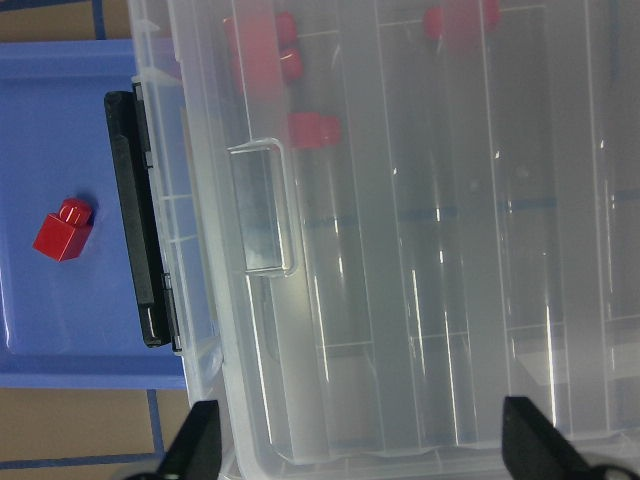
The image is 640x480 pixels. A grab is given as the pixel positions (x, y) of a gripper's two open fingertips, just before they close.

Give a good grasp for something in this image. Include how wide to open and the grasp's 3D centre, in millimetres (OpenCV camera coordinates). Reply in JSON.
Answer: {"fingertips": [[40, 222], [95, 250]], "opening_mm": 62, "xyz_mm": [-256, -6, 465]}

